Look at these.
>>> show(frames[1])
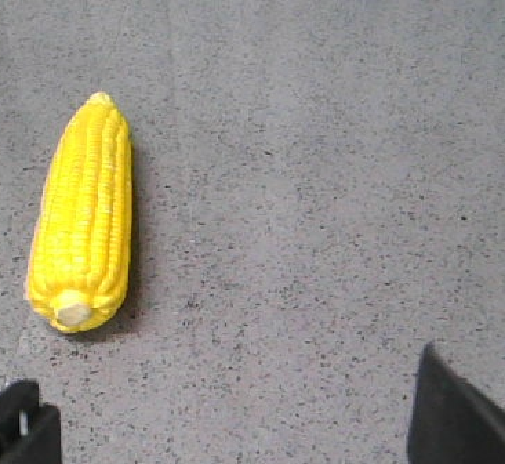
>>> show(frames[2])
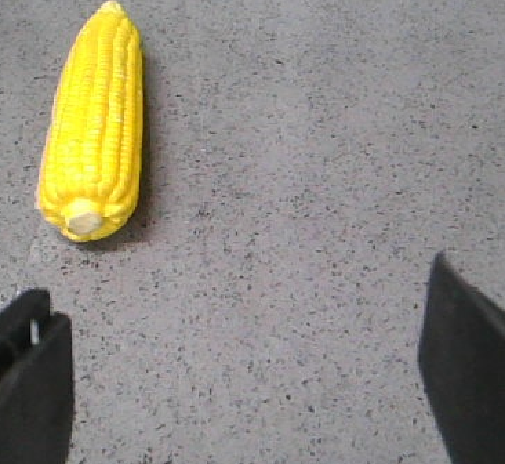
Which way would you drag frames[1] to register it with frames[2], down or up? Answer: up
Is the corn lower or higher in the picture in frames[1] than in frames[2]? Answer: lower
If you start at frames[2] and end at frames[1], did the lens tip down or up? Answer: up
